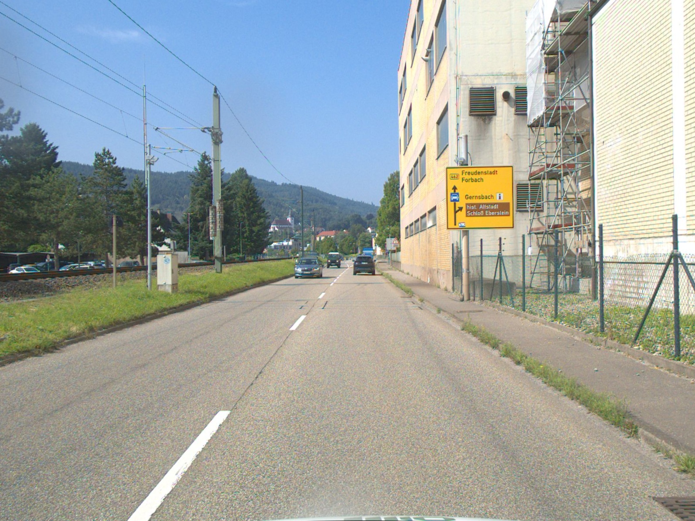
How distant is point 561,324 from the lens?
13.9 meters

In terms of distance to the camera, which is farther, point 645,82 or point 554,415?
point 645,82

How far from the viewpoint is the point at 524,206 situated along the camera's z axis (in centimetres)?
2815

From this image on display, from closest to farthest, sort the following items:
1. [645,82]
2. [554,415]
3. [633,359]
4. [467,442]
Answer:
1. [467,442]
2. [554,415]
3. [633,359]
4. [645,82]

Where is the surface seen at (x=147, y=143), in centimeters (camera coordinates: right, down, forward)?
(-660, -369, 2334)

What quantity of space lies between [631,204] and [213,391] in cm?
1104

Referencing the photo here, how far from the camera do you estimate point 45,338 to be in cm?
1229

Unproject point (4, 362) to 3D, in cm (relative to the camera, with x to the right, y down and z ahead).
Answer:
(-493, 140, 1022)

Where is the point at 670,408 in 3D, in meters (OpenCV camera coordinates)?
(3.20, 1.40, 6.89)

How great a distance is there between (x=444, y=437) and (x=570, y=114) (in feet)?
60.9

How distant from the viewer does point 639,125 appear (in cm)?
1512

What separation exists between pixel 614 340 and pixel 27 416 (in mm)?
8582

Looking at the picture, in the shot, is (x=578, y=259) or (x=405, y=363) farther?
(x=578, y=259)

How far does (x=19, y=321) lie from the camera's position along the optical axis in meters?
14.2

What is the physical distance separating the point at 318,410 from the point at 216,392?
1.59 metres

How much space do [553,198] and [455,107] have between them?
529 cm

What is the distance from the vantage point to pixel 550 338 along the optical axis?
497 inches

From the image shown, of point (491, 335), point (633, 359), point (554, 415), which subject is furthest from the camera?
point (491, 335)

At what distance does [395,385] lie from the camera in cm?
876

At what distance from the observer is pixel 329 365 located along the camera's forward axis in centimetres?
1041

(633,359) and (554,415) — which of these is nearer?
(554,415)

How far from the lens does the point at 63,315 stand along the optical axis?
618 inches

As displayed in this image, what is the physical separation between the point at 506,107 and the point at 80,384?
22754mm
